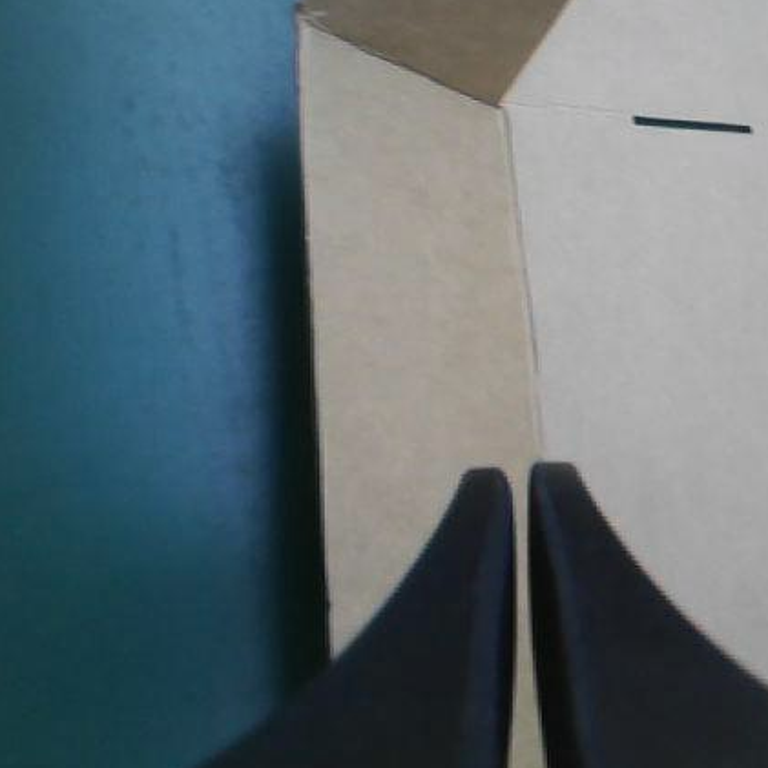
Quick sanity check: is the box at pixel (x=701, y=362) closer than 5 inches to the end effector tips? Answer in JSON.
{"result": false}

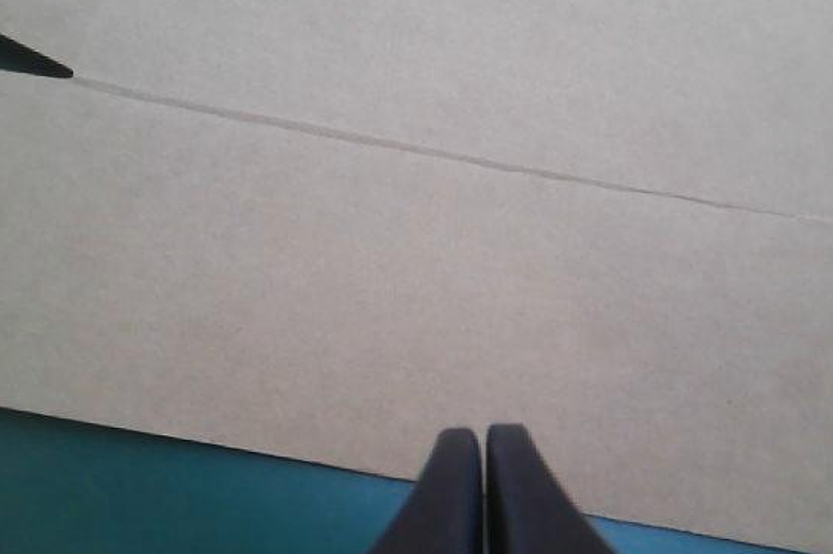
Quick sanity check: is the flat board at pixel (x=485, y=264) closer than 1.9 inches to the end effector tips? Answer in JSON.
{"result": false}

